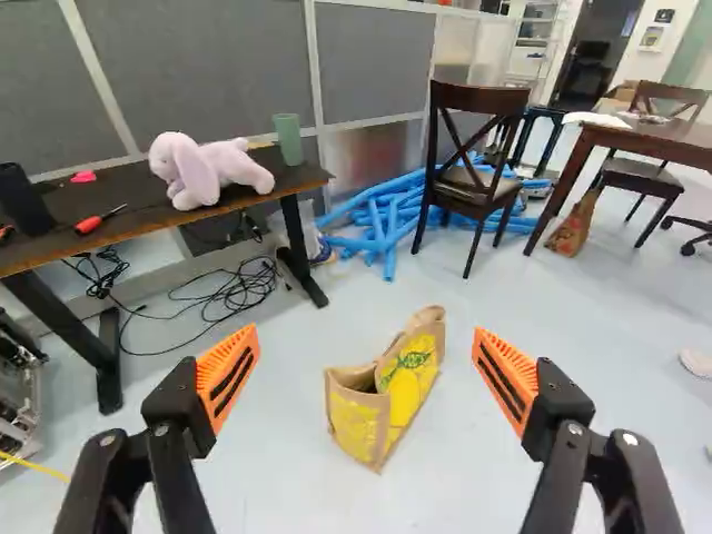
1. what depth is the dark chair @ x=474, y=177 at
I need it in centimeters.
The camera is 120.1 centimeters from the dark chair @ x=474, y=177.
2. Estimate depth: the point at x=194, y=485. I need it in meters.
Maybe 0.086 meters.
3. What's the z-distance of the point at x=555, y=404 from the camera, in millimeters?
Depth: 113 millimeters.
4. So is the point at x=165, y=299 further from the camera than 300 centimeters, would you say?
no
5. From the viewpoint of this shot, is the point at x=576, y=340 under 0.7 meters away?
no
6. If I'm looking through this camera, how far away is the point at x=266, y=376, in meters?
The depth is 1.074 meters.
